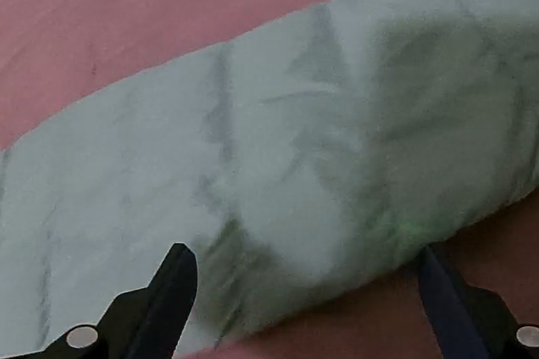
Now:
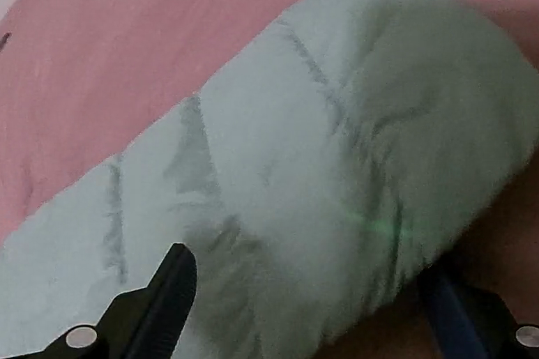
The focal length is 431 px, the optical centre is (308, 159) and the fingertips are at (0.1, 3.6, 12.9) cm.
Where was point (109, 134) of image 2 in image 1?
[192, 27]
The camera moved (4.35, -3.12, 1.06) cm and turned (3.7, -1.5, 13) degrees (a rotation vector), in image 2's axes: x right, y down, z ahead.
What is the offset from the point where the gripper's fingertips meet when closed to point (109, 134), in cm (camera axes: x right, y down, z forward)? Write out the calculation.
Same point in image 1: (192, 27)
Lens distortion: too large to triangulate
Depth by eye ≈ 22.3 cm
Right of the camera ≈ -11.1 cm
Down from the camera ≈ -1.4 cm
Offset = (right, down, depth) - fingertips = (-11.1, -1.4, 22.3) - (0.1, 3.6, 12.9) = (-11.2, -5.0, 9.4) cm
If I closed now, would that point be between the fingertips? no
